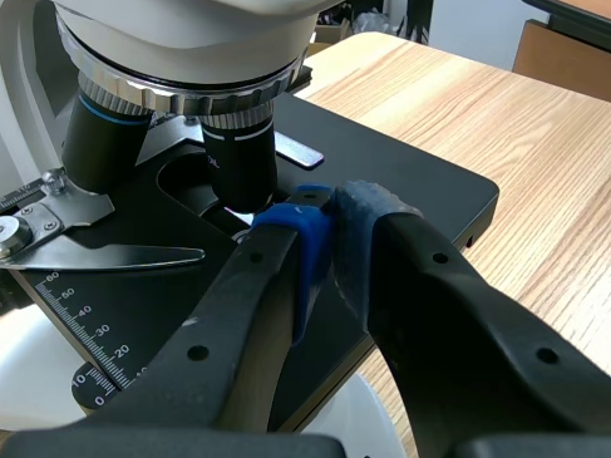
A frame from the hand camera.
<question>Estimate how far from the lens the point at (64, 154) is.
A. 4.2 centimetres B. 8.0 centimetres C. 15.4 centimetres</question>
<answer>C</answer>
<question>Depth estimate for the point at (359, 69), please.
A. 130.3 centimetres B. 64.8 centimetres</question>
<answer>B</answer>
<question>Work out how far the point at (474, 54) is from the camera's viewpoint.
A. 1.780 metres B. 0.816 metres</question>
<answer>A</answer>
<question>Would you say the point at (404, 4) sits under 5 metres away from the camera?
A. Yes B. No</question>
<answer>A</answer>
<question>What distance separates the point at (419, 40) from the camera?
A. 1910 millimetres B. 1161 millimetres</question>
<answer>A</answer>
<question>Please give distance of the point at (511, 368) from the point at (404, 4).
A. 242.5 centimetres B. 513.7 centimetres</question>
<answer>A</answer>
